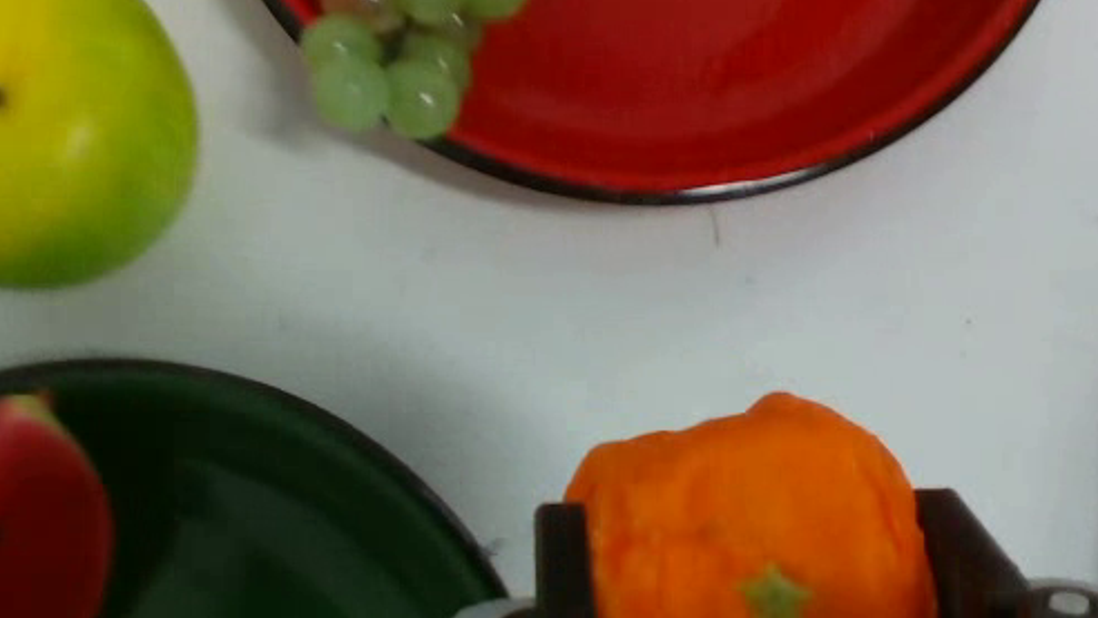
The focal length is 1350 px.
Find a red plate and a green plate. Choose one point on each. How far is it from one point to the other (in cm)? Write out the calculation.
Red plate: pixel (755, 10), depth ≈ 38.0 cm
Green plate: pixel (264, 567), depth ≈ 33.8 cm
Difference in the image plane ≈ 20.0 cm
Depth difference = 38.0 - 33.8 = 4.2 cm
Straight-line distance = sqrt(difference in the image plane^2 + depth difference^2) = sqrt(20.0^2 + 4.2^2) = 20.4 cm
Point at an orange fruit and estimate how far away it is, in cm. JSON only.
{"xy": [764, 581], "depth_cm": 17.0}
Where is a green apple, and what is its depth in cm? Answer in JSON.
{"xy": [12, 117], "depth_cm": 29.2}
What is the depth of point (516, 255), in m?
0.367
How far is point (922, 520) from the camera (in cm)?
18.2
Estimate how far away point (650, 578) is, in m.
0.171
